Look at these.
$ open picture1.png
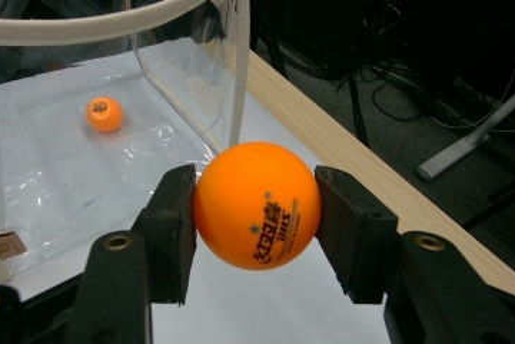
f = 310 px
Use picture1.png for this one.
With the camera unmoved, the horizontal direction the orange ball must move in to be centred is right.
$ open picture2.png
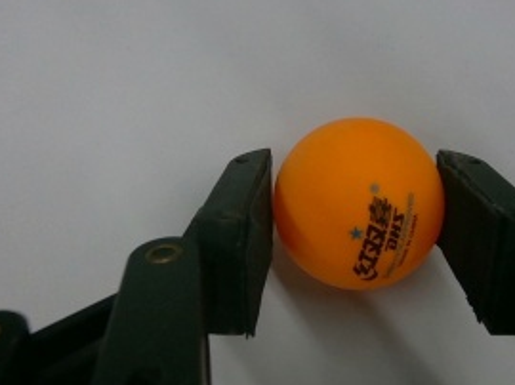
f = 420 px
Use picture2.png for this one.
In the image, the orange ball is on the right.
